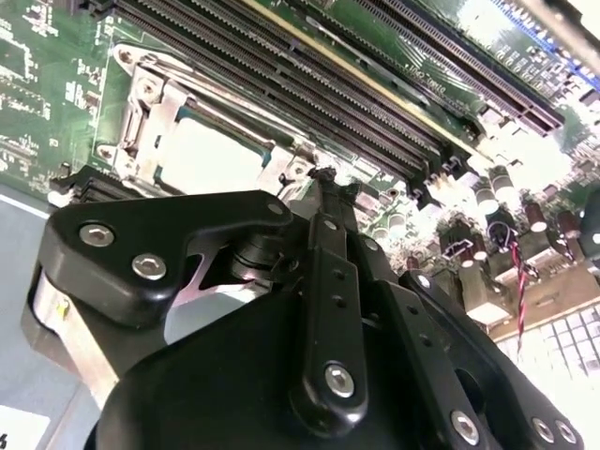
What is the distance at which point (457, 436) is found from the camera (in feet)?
0.198

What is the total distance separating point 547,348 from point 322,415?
15.5cm

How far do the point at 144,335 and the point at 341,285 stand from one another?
4.4 centimetres

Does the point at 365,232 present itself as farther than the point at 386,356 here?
Yes

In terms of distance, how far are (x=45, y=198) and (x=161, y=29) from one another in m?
0.140

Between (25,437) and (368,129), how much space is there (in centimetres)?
19.4

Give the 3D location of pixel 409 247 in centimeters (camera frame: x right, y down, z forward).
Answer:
(5.9, 1.3, 19.8)

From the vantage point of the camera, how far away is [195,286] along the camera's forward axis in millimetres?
97

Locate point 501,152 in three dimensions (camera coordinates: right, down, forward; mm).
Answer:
(83, -29, 150)

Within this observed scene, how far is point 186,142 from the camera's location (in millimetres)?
160

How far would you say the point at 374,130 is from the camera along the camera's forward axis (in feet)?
0.486

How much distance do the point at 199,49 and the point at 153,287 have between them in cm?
9.9

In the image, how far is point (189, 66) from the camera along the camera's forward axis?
141 millimetres

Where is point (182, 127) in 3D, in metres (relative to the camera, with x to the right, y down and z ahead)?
(-0.048, -0.040, 0.154)

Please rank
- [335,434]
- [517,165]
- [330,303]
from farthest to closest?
1. [517,165]
2. [330,303]
3. [335,434]

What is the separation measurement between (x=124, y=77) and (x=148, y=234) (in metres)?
0.101

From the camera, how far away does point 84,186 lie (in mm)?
188

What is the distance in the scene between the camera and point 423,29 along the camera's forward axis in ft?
0.368

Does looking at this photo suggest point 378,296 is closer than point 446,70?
Yes

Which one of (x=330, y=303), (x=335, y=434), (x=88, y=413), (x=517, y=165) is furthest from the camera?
(x=88, y=413)

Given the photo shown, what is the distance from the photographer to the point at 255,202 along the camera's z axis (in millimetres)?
111

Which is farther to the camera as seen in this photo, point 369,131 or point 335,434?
point 369,131

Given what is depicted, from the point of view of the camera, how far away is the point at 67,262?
0.068 m
